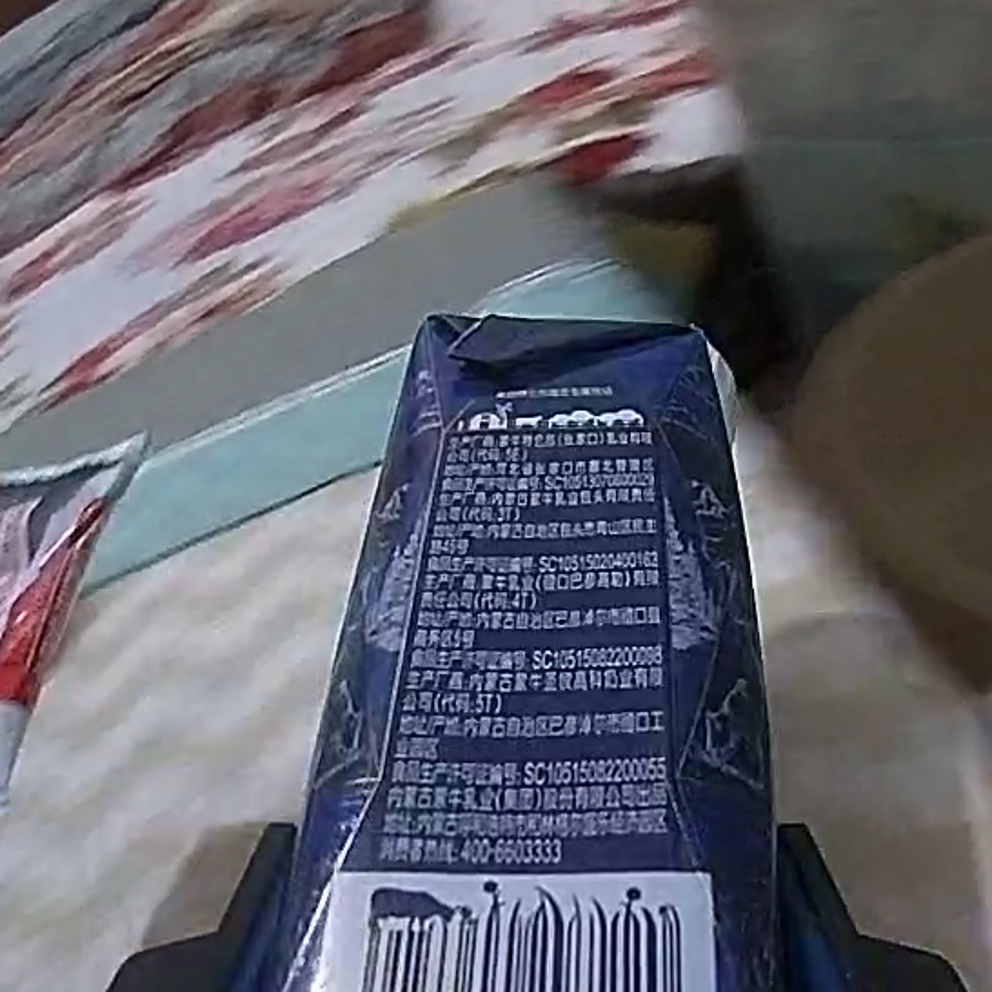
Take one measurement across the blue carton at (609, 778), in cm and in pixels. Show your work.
Real size ≈ 4.2 cm
Opposite edges: (315, 764), (769, 786)
Apparent size = √((769 - 315)² + (786 - 764)²) = 455 px
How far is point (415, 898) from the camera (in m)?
0.09
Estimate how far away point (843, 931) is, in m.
0.10
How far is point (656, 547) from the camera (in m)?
0.12
